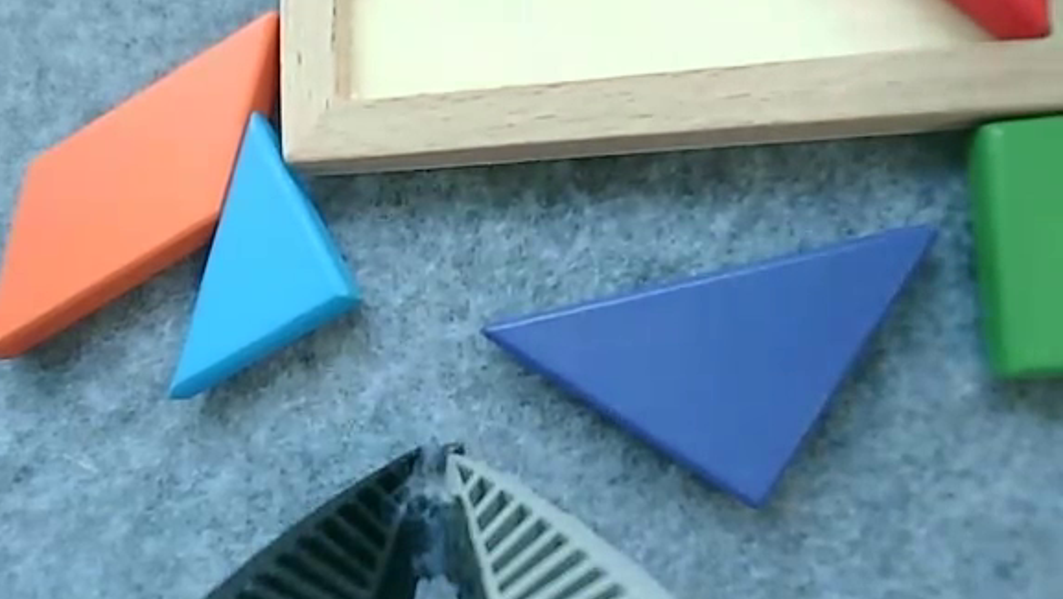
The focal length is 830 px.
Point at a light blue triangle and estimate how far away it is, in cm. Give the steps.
Pixel: (279, 281)
Edges: (211, 254), (357, 297)
Size in the image = sqrt((357 - 211)**2 + (297 - 254)**2) = 152 px
True size ~ 2.5 cm
Distance = focal length * true size / size in the image = 830 * 2.5 / 152 = 13.7 cm
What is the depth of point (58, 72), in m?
0.149
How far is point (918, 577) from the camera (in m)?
0.121
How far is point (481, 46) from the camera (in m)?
0.134
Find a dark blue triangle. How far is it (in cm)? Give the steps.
Pixel: (721, 365)
Edges: (708, 275), (762, 503)
Size in the image = sqrt((762 - 708)**2 + (503 - 275)**2) = 234 px
True size ~ 3.3 cm
Distance = focal length * true size / size in the image = 830 * 3.3 / 234 = 11.7 cm
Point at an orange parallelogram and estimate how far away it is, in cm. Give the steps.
Pixel: (124, 198)
Edges: (91, 124), (176, 260)
Size in the image = sqrt((176 - 91)**2 + (260 - 124)**2) = 160 px
True size ~ 2.7 cm
Distance = focal length * true size / size in the image = 830 * 2.7 / 160 = 14.0 cm
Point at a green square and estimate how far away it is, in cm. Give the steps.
Pixel: (1016, 166)
Edges: (1016, 122), (1016, 375)
Size in the image = 375 - 122 = 253 px
True size ~ 3.5 cm
Distance = focal length * true size / size in the image = 830 * 3.5 / 253 = 11.5 cm
